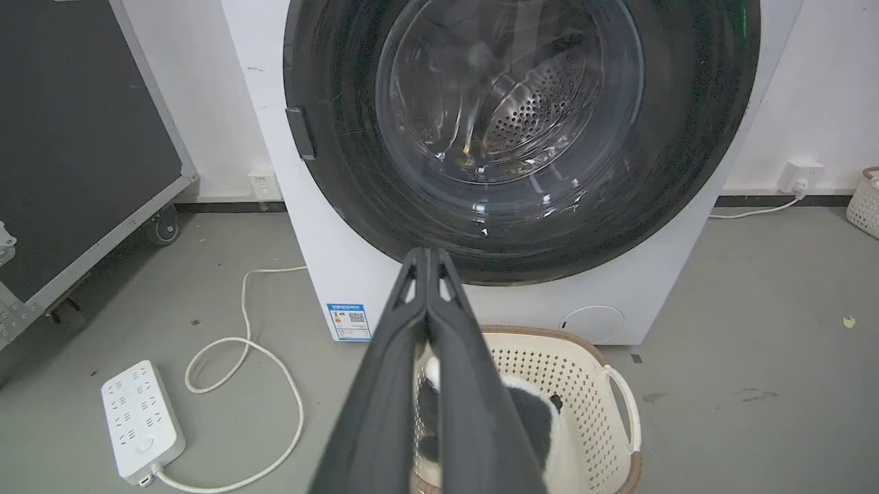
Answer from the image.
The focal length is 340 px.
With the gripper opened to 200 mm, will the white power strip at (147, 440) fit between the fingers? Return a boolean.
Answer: True
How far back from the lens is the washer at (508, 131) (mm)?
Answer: 445 mm.
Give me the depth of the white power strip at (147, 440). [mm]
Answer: 539 mm.
